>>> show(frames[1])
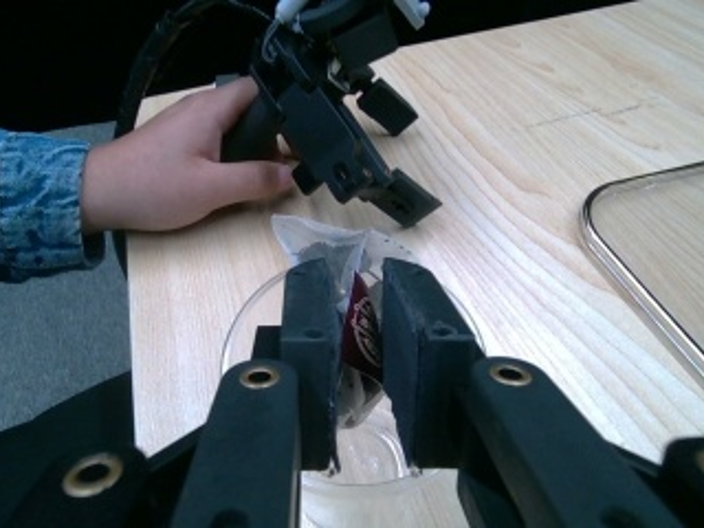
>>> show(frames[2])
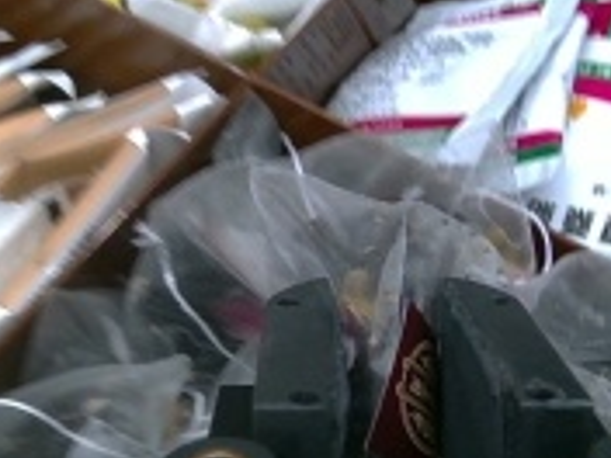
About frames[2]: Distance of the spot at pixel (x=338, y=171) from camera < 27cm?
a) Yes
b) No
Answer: a
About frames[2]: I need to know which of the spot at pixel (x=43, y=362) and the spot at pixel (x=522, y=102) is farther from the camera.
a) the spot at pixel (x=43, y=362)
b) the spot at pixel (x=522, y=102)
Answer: b
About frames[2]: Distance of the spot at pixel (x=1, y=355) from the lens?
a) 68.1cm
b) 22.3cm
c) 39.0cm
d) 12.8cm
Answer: d
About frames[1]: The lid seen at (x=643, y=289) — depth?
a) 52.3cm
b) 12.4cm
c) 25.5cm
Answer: c
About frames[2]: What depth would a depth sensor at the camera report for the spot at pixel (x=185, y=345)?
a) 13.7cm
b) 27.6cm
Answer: a
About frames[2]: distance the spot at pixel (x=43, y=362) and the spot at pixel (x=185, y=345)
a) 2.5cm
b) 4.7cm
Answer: a
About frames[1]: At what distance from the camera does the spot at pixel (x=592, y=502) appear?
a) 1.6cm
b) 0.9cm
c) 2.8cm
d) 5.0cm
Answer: d
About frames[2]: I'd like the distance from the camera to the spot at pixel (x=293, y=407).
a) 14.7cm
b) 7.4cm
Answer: b
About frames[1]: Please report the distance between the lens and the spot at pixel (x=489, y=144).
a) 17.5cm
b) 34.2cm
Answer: b
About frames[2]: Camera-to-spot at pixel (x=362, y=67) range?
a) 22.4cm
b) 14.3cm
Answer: a
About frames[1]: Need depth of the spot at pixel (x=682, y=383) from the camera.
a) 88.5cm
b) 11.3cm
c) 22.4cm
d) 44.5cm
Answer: c
